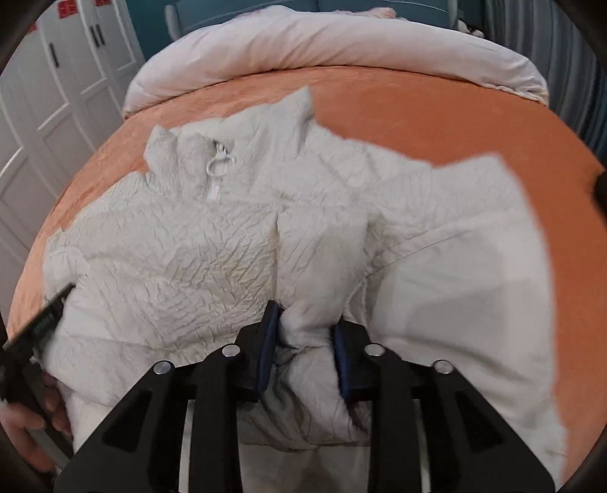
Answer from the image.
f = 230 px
Camera distance of the cream jacket at 213,265, in cm? Answer: 12.5 cm
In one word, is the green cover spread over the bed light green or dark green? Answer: Orange
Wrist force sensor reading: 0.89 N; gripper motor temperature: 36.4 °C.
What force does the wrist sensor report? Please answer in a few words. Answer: 0.89 N
Has the surface at 423,202 got more than 20 cm of space between it and the camera? Answer: No
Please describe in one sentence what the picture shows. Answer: Black gripper jaws are pinching a pale, textured garment with a zip at its collar, which is laid out on an orange-covered bed with a rolled white quilt at the far end.
